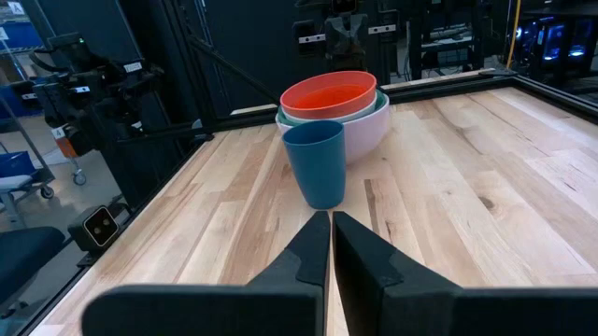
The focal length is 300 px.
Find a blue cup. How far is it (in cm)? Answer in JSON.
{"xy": [320, 181], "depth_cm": 37.6}
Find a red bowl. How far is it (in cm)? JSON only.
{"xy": [334, 93], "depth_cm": 52.9}
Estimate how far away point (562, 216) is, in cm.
31.4
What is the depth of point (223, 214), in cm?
44.3
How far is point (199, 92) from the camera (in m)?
0.745
